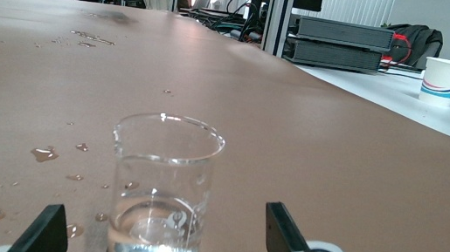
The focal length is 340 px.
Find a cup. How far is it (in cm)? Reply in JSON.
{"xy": [149, 213], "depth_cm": 15.3}
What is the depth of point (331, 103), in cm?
49.2
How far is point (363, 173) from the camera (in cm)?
28.2
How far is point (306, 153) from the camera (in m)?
0.306
